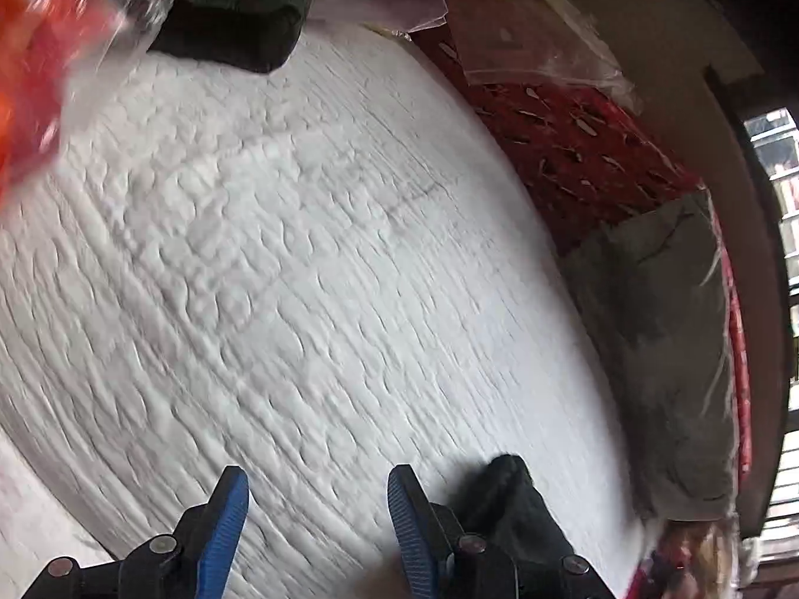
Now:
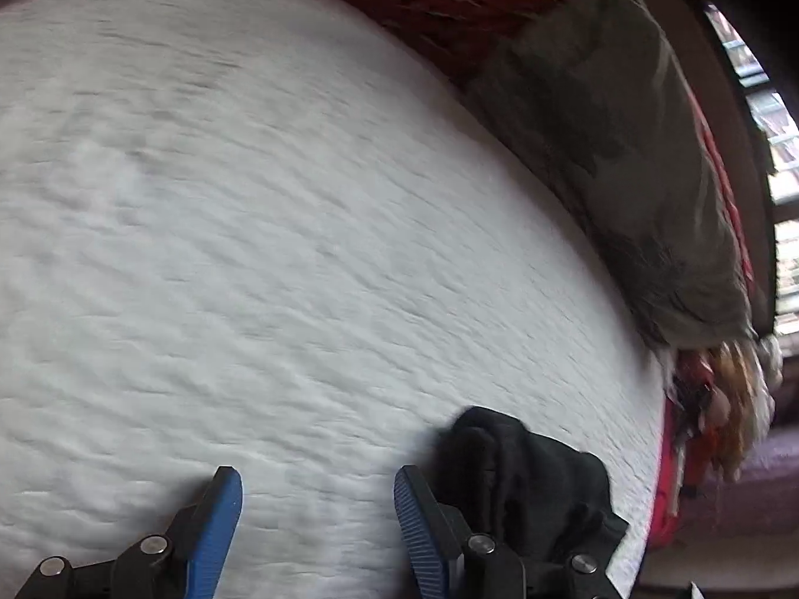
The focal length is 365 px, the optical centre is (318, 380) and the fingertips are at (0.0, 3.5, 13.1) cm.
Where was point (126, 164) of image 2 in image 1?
[384, 219]
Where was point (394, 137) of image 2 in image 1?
[511, 274]
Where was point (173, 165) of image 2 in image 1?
[408, 234]
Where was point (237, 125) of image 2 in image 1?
[437, 227]
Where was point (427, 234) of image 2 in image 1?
[511, 342]
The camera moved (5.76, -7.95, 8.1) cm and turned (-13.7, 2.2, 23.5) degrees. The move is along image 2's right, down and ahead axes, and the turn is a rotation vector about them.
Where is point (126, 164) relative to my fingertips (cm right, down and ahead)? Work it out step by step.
In image 1: (384, 219)
Lens distortion: too large to triangulate
Depth by eye ≈ 11.6 cm
Right of the camera ≈ -8.0 cm
Down from the camera ≈ -9.0 cm
From the fingertips = (right, down, depth) − fingertips = (-8.0, -9.0, 11.6) − (0.0, 3.5, 13.1) = (-8.0, -12.5, -1.5) cm
Would closing now pinch that exact spot? no
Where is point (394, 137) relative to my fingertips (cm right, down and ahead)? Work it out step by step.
In image 1: (511, 274)
Lens distortion: too large to triangulate
Depth by eye ≈ 19.1 cm
Right of the camera ≈ 4.9 cm
Down from the camera ≈ -15.5 cm
From the fingertips = (right, down, depth) − fingertips = (4.9, -15.5, 19.1) − (0.0, 3.5, 13.1) = (4.9, -19.0, 6.0) cm
Would closing now pinch that exact spot? no
